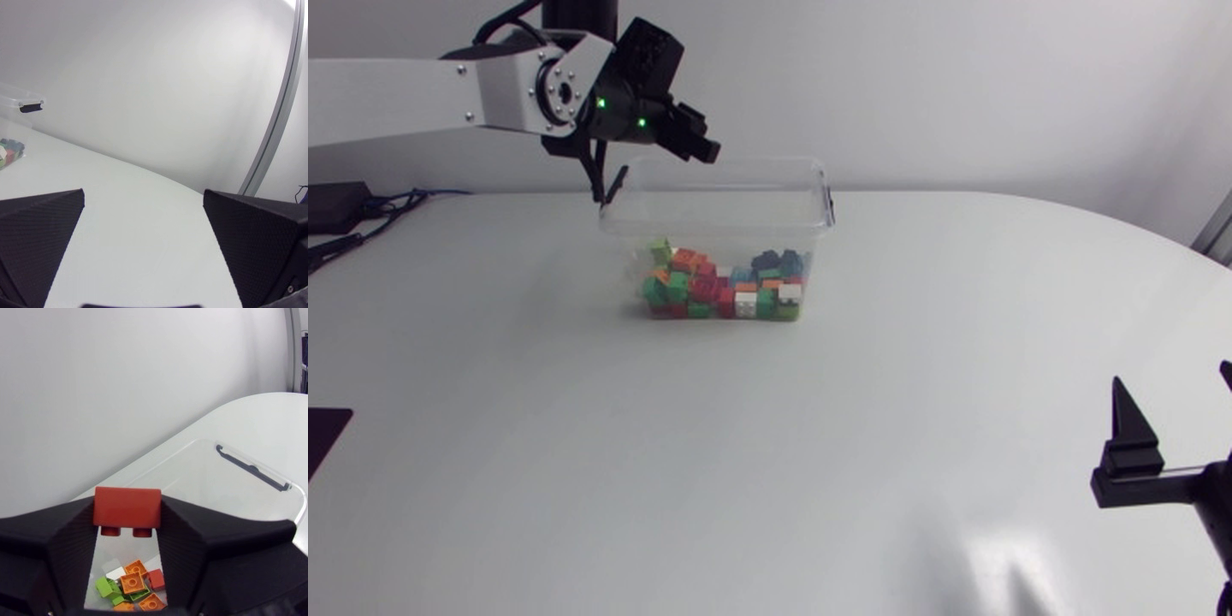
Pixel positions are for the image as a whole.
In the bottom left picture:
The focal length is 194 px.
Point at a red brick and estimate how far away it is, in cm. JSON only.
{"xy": [127, 506], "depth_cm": 8.8}
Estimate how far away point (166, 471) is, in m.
0.257
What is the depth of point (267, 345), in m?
0.755
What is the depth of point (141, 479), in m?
0.245
